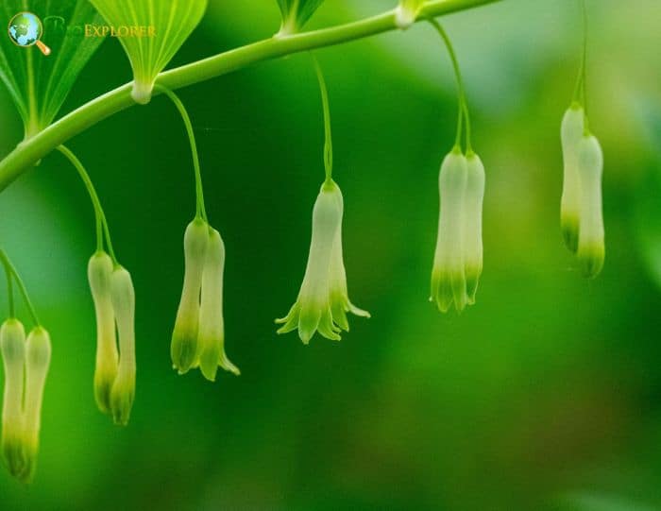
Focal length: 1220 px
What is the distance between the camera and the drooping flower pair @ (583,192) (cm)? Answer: about 14.5 centimeters
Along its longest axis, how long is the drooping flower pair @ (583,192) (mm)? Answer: about 21 millimeters
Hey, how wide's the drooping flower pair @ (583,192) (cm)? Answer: about 0.4 centimeters
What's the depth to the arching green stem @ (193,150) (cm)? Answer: about 14.3 centimeters
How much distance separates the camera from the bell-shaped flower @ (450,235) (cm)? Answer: about 14.5 centimeters
